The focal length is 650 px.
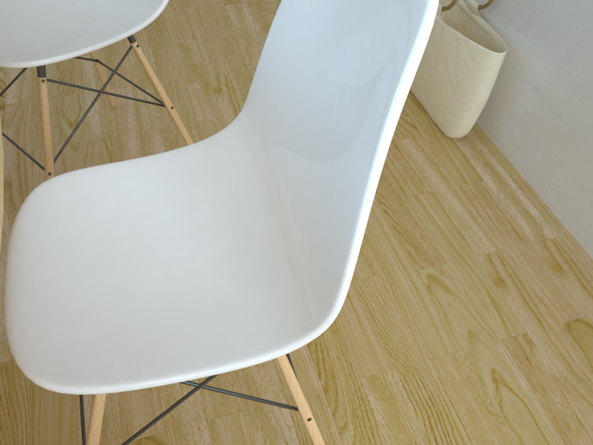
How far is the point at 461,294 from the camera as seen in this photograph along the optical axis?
145 centimetres

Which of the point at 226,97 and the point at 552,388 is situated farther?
the point at 226,97

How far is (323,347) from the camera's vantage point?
1348 mm

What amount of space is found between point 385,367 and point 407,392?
65 mm

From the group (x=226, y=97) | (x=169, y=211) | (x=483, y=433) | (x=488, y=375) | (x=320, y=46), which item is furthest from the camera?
(x=226, y=97)

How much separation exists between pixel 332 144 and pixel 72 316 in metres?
0.39

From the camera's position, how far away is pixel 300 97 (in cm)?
88

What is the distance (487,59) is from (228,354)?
1128mm

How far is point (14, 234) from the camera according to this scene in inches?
35.7

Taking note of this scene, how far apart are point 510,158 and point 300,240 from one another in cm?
109

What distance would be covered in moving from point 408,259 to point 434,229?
0.40ft

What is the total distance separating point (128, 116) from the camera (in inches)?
74.0

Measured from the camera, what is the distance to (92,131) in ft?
6.00

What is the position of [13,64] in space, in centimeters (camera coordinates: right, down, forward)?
(-53, -30, 120)

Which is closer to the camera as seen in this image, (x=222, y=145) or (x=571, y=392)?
(x=222, y=145)

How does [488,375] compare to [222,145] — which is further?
[488,375]

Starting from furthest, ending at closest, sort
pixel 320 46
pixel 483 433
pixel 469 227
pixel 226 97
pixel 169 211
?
1. pixel 226 97
2. pixel 469 227
3. pixel 483 433
4. pixel 169 211
5. pixel 320 46

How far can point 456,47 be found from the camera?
166cm

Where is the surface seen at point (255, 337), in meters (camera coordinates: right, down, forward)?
(-0.05, 0.14, 0.80)

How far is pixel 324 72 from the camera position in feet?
2.70

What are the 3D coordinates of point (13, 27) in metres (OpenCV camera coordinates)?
(-0.60, -0.41, 1.35)

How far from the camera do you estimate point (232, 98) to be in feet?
6.42

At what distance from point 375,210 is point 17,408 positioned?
0.90m
